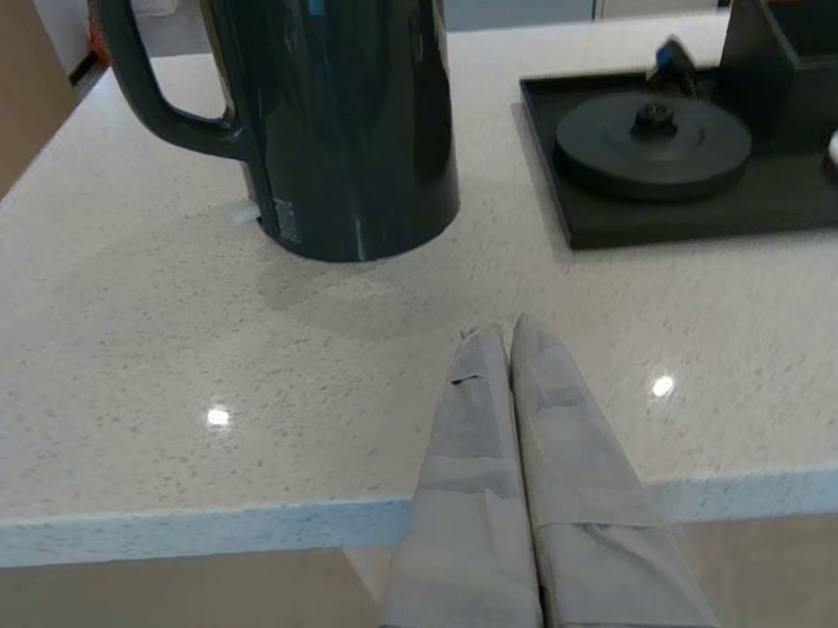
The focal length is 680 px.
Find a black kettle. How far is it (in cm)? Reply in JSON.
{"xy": [334, 126], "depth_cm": 36.7}
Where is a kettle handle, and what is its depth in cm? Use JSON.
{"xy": [214, 137], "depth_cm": 36.5}
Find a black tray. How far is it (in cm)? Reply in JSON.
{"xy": [790, 196], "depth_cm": 45.8}
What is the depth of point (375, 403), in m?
0.354
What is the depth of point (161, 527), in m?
0.322
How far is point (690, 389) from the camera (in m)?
0.350
